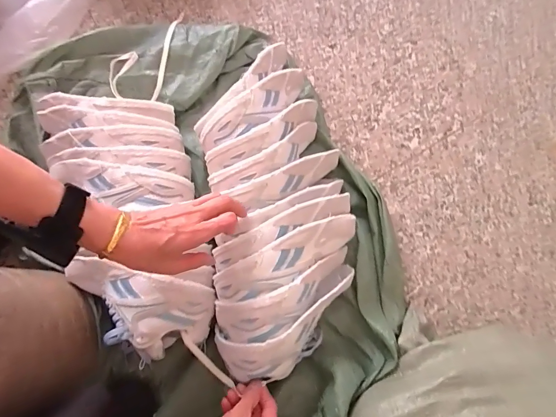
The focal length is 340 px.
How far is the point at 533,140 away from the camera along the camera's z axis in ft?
2.092

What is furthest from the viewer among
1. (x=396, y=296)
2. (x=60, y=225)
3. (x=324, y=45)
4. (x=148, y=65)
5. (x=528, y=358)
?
(x=324, y=45)

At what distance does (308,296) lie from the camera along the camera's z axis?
480 millimetres

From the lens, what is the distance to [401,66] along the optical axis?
67.0cm

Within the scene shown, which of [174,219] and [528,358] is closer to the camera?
[174,219]

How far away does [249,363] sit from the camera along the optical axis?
1.442 feet

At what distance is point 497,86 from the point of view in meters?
0.661

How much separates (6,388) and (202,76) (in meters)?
0.527

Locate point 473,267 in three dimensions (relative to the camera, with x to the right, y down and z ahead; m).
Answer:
(0.335, 0.100, 0.584)

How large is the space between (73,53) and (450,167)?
72.4 cm

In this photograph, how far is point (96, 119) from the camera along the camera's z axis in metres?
0.495

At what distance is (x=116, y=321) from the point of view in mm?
454

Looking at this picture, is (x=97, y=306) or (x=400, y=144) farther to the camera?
(x=400, y=144)

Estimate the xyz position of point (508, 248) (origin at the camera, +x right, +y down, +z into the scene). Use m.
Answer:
(0.400, 0.069, 0.591)

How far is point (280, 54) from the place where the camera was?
59.1cm

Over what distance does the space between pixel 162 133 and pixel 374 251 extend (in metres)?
0.387

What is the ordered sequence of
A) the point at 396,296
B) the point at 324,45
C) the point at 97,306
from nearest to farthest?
the point at 97,306, the point at 396,296, the point at 324,45

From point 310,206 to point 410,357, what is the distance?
259mm

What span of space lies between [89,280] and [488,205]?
662 millimetres

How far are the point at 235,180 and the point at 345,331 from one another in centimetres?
30.2

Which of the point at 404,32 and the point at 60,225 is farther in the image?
the point at 404,32

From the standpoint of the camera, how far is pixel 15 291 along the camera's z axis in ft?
1.223

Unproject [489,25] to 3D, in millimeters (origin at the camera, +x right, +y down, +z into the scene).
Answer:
(431, -373, 695)
